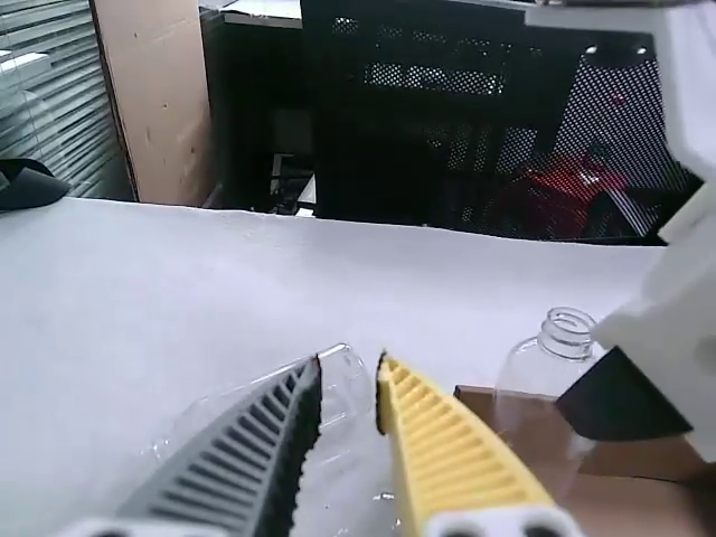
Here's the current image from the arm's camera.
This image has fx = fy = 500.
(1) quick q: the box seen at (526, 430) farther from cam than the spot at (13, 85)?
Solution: no
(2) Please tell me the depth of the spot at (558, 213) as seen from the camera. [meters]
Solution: About 0.594 m.
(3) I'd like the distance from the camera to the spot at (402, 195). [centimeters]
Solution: Roughly 59.3 cm.
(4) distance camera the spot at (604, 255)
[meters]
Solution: 0.449 m.
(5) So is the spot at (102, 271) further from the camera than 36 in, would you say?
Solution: no
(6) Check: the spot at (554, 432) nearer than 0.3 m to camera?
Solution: yes
